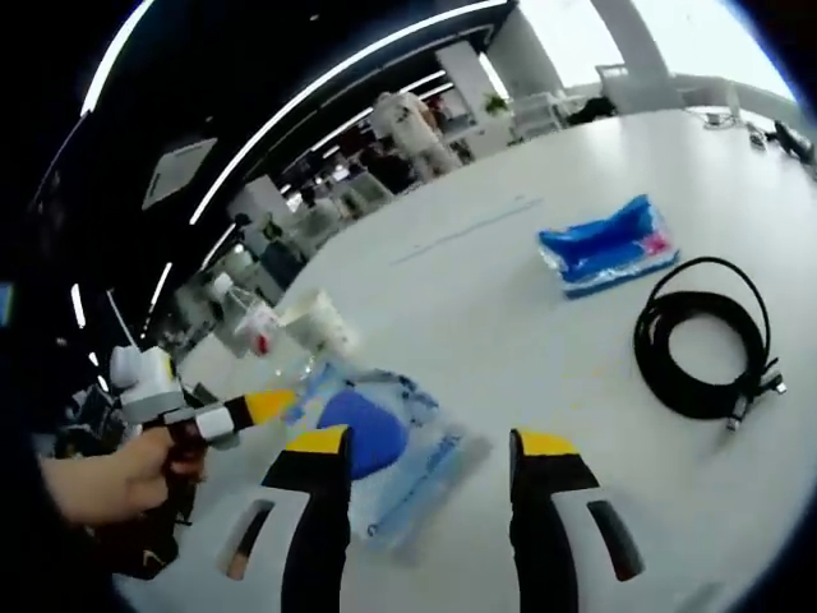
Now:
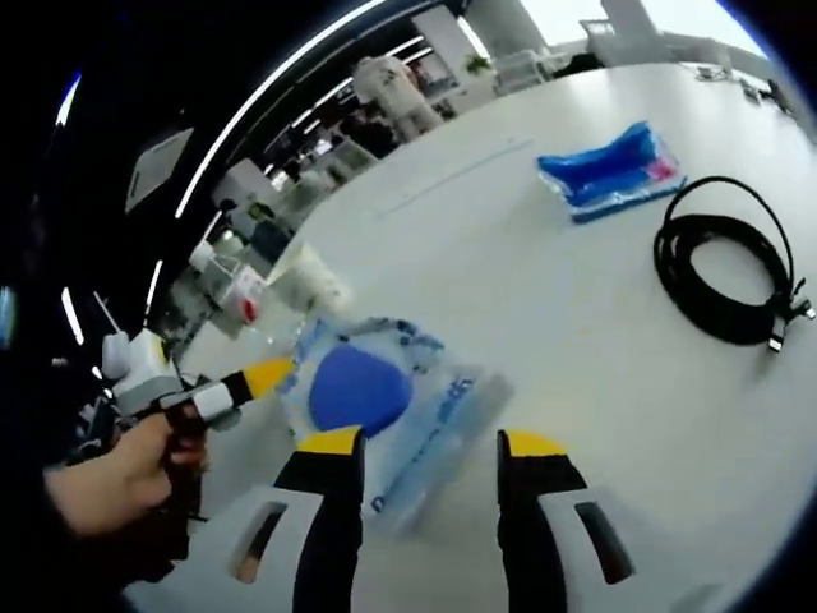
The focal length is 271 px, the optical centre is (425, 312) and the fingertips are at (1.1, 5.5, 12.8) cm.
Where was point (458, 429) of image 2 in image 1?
[444, 477]
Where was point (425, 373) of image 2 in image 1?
[421, 427]
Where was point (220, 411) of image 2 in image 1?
[221, 434]
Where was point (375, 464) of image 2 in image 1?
[370, 498]
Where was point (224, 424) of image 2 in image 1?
[224, 445]
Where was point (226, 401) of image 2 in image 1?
[227, 425]
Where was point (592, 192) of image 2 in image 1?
[587, 268]
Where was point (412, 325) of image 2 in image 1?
[413, 382]
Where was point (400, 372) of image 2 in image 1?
[399, 422]
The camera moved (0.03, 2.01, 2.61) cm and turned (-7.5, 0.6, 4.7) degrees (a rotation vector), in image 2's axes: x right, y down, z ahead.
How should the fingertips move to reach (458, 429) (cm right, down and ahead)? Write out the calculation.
In image 1: (444, 477)
Lens distortion: too large to triangulate
Estimated depth ≈ 13.1 cm
Right of the camera ≈ 1.7 cm
Down from the camera ≈ 6.0 cm
From the fingertips = (right, down, depth) − fingertips = (1.7, 6.0, 13.1) − (1.1, 5.5, 12.8) = (0.6, 0.5, 0.3) cm
Is that point where the fingertips would close? yes
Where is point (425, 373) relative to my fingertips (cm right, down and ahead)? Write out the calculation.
In image 1: (421, 427)
Lens distortion: too large to triangulate
Estimated depth ≈ 16.4 cm
Right of the camera = (x − centre x) × depth / focal length = (425 − 425) × 16.4 / 271 = 0.0 cm
Down from the camera = (y − centre y) × depth / focal length = (373 − 312) × 16.4 / 271 = 3.7 cm
From the fingertips = (right, down, depth) − fingertips = (0.0, 3.7, 16.4) − (1.1, 5.5, 12.8) = (-1.1, -1.8, 3.6) cm
Is that point where the fingertips would close? no
